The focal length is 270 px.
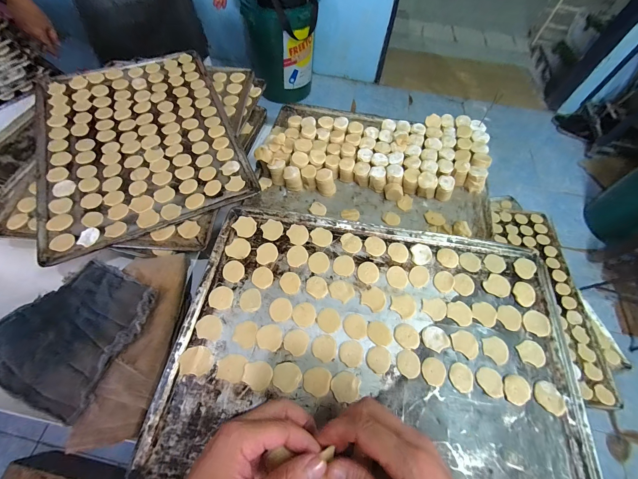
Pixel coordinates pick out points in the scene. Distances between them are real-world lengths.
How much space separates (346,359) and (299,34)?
5.820 feet

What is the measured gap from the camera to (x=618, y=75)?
1.637m

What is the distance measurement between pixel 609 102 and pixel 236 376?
2.571 meters

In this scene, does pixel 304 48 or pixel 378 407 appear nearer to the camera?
pixel 378 407

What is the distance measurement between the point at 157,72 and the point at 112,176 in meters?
0.295

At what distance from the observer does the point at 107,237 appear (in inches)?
15.86

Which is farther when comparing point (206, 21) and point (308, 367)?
point (206, 21)

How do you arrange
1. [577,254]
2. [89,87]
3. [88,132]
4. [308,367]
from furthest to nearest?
[577,254] → [89,87] → [88,132] → [308,367]

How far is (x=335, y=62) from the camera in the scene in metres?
1.976

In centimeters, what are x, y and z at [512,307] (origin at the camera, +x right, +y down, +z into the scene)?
(25.6, 8.9, 35.4)

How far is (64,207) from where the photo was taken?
0.426 m

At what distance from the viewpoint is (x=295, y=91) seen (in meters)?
1.816

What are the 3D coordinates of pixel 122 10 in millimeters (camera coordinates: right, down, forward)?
(-595, -692, 812)

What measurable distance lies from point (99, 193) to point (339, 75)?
204.9 cm

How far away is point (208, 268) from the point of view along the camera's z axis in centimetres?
36.3

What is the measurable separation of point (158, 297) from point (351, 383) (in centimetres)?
27.4

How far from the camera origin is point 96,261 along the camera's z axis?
1.419 feet

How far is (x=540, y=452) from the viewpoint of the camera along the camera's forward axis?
0.935ft

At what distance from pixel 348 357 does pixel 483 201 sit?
0.395m

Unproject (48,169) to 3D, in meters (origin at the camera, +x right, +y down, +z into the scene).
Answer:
(-0.459, -0.118, 0.457)

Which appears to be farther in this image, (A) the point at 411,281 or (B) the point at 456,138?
(B) the point at 456,138

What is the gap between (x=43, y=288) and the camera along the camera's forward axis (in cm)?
40.6

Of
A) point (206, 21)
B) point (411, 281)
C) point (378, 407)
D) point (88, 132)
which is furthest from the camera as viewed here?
point (206, 21)
